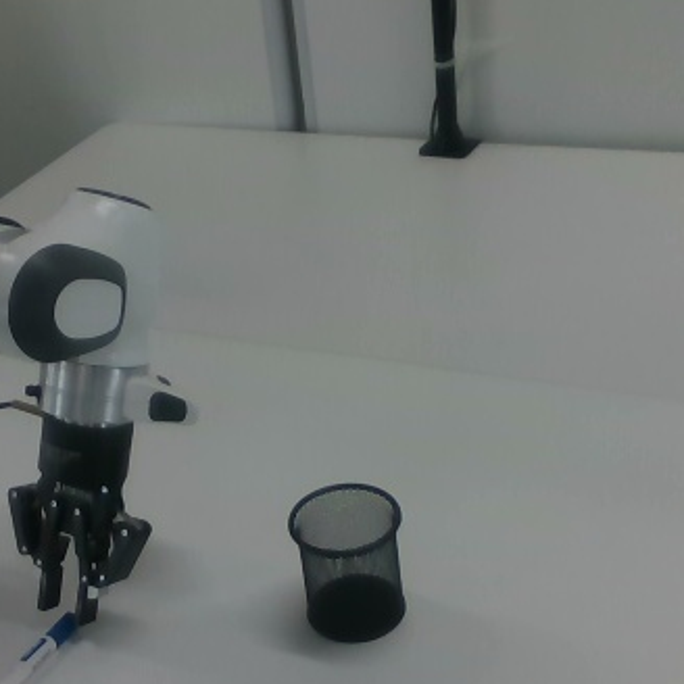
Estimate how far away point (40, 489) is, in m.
1.068
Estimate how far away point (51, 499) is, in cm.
105.2
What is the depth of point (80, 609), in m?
1.061
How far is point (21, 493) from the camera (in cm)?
108.2
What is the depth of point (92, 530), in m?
1.044
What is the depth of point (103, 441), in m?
1.017
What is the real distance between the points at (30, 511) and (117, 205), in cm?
29.1
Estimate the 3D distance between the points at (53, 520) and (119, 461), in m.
0.080
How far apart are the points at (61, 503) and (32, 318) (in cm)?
20.9
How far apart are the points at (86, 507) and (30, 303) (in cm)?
21.3
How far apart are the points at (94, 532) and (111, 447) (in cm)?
7.6
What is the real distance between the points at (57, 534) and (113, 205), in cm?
28.6
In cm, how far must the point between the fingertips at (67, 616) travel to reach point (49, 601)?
2.1
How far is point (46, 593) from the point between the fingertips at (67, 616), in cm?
2.7
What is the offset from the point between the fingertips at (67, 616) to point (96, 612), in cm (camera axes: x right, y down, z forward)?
2.7, -0.6, -1.5
